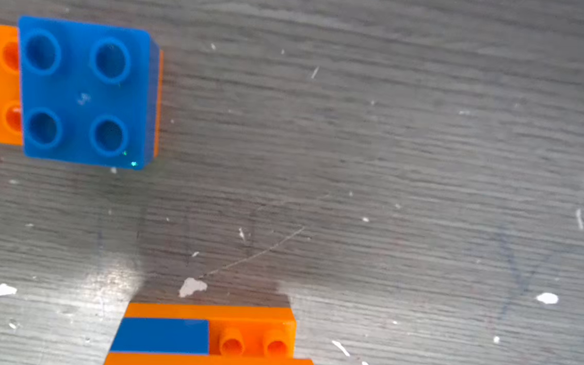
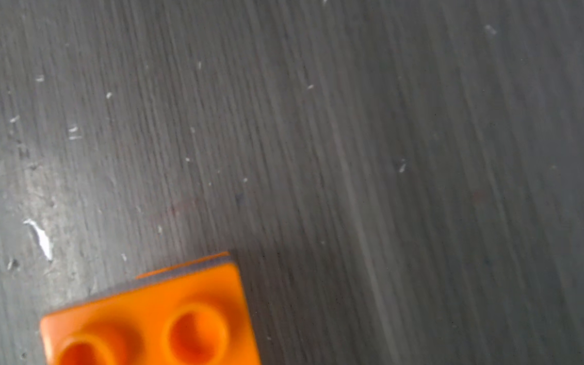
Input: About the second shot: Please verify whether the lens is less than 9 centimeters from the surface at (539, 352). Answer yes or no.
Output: No.
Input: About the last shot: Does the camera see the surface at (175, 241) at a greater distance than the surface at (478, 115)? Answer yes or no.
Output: No.
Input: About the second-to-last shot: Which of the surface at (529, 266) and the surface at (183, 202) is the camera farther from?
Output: The surface at (529, 266), I'd say.
